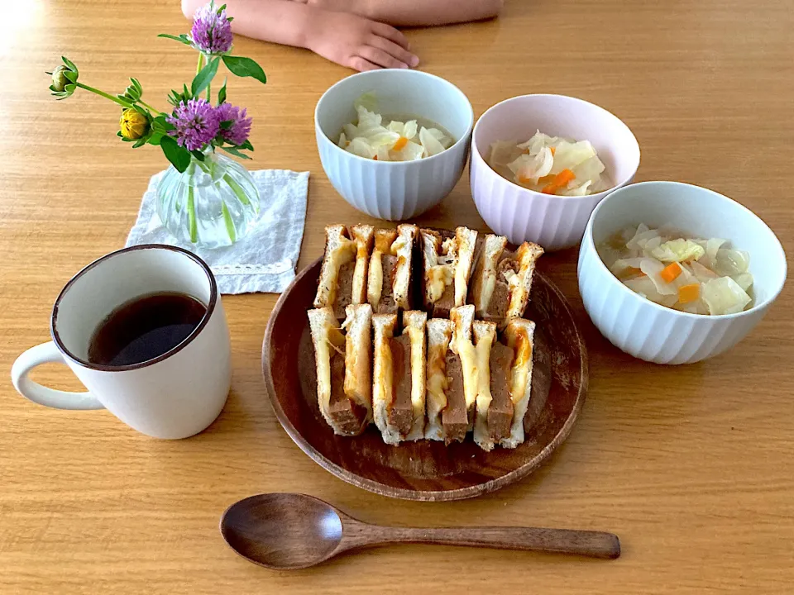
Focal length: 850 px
**the camera and the folded napkin located at (260, 240) more than 29 cm apart? Answer yes or no.**
yes

**camera to the white mug distance pls
A rough figure will do.**
43 cm

**Estimate how far from the lens the shredded cabbage located at (680, 269) is. A rough figure will do.**
51 cm

**Compare the point at (767, 111) with the white ceramic bowl located at (652, 317): which one is closer to the camera?**
the white ceramic bowl located at (652, 317)

**Let me know whether the wooden spoon is farther from the camera than 68 cm. Answer yes or no.**
no

**Depth of the point at (681, 78) from the viewer? A rough figure will do.**
73 cm

**please estimate depth for the round wooden plate located at (426, 455)
A rough figure will do.**
47 cm

**Camera distance of the point at (374, 450)? A rough figure will do.**
47 cm

